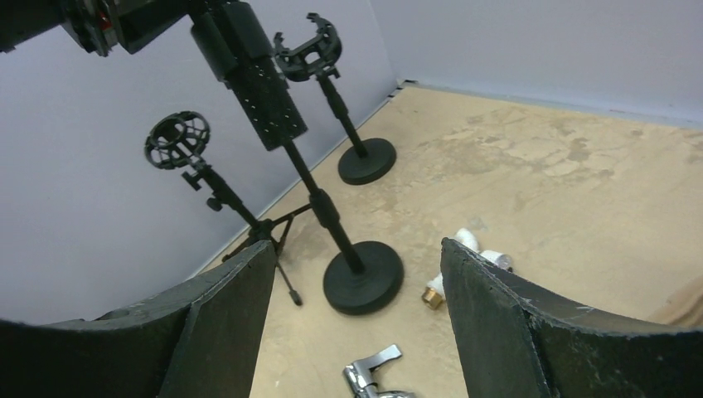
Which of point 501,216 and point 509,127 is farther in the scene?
point 509,127

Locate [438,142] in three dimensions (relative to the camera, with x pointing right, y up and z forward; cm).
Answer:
(13.7, 10.5, 61.2)

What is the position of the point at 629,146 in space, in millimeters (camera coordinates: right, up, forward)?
(349, 74, 457)

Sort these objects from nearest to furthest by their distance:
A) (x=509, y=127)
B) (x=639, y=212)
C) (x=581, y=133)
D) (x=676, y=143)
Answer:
(x=639, y=212), (x=676, y=143), (x=581, y=133), (x=509, y=127)

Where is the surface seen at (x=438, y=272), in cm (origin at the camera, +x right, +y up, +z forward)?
(9.9, -8.4, 44.4)

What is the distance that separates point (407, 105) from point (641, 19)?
386 millimetres

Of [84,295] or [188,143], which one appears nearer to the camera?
[188,143]

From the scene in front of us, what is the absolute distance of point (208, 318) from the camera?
0.288ft

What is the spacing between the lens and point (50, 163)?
19.95 inches

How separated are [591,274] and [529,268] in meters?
0.060

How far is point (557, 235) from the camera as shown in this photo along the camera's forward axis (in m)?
0.414

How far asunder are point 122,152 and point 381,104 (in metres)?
0.513

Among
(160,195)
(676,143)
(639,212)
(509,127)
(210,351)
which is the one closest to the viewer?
(210,351)

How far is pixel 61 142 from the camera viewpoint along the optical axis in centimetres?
50.7

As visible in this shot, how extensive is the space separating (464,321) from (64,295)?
69.0 cm

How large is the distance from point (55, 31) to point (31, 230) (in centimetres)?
28.2

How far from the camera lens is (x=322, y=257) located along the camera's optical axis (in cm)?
53.9

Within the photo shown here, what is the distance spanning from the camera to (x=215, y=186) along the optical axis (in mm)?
468

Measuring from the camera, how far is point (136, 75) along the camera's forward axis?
21.07 inches

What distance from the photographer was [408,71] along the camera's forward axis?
0.800 m

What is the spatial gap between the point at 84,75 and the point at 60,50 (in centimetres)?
3.6

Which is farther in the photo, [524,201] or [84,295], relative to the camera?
[84,295]

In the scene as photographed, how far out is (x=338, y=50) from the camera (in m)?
0.550
